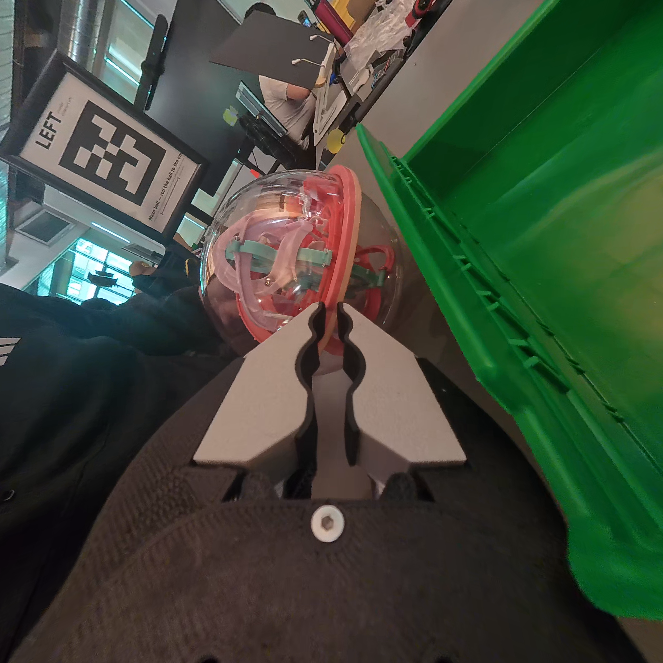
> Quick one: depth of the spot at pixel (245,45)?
I'd say 828 millimetres.
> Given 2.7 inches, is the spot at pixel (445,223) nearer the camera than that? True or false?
False
